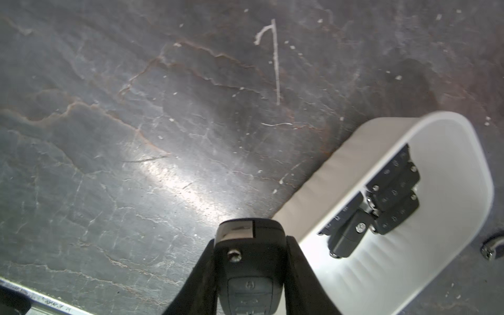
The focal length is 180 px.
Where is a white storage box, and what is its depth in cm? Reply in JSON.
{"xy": [371, 282], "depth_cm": 21.9}
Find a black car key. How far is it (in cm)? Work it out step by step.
Position in the image: (345, 239)
Edge pixels: (332, 256), (364, 211)
Size in the image = √((364 − 332)² + (256 − 211)²) = 55 px
Real size ≈ 6.7 cm
Distance from the camera = focal length × real size ÷ size in the image = 180 × 6.7 ÷ 55 = 21.9 cm
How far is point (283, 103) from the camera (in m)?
0.178
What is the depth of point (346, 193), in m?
0.138
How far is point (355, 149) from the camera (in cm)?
17.2
